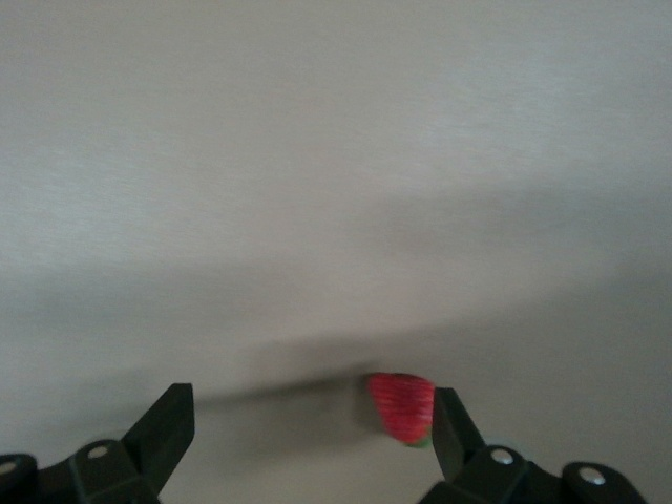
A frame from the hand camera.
Seen from the wrist camera, the red strawberry is offset from the fingertips by 1.5 inches right.
The forward offset of the red strawberry from the gripper's fingertips along the gripper's axis is 0.8 inches.
